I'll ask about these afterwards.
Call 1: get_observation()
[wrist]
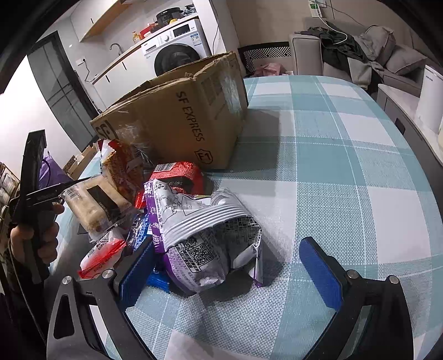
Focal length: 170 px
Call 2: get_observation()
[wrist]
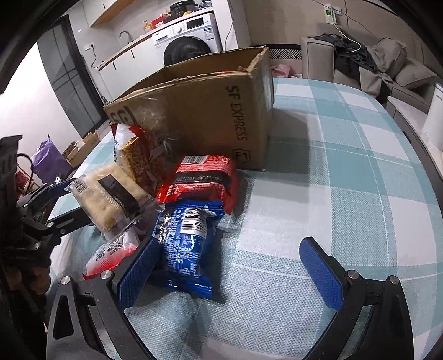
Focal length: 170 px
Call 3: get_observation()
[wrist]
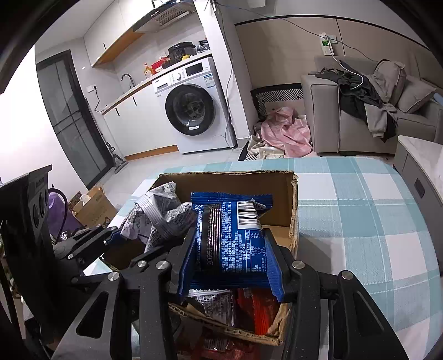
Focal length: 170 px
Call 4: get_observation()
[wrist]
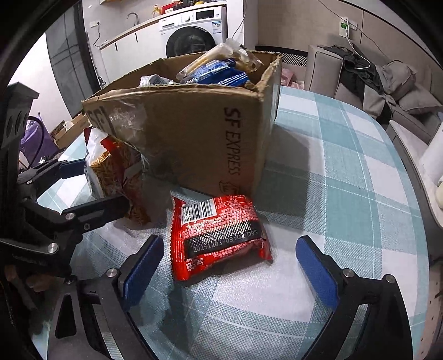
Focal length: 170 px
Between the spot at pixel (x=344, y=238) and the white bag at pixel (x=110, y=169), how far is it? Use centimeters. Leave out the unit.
22.5

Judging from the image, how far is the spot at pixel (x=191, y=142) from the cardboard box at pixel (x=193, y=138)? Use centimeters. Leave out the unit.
0.6

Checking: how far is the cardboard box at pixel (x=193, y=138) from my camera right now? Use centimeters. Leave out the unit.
11.5

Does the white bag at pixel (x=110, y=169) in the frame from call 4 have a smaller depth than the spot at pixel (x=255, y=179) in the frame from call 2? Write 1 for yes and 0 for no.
1

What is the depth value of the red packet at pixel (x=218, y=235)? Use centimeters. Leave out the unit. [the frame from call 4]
11.7

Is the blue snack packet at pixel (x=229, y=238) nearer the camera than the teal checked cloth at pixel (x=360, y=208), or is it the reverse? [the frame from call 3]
blue snack packet

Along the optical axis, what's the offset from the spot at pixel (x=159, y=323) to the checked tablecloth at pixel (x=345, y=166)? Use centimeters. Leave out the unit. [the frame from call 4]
9.6

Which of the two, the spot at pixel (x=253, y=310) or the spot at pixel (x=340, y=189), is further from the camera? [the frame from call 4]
spot at pixel (x=340, y=189)

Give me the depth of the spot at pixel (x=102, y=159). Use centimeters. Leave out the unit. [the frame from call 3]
221.7

